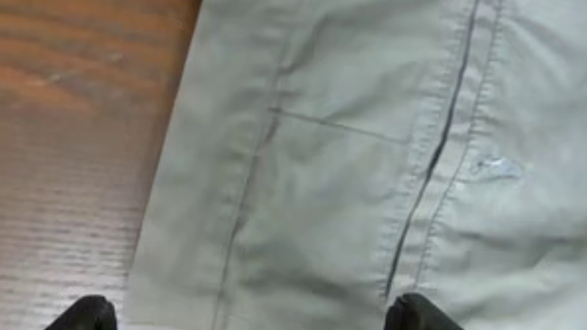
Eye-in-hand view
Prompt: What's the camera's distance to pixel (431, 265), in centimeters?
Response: 29.9 centimeters

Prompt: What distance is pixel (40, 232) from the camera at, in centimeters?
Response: 26.4 centimeters

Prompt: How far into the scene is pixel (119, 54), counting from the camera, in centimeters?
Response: 25.8 centimeters

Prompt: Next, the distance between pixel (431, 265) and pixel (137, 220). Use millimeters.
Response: 133 millimeters

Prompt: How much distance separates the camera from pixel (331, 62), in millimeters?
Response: 276 millimeters

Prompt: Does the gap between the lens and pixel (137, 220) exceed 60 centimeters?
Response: no

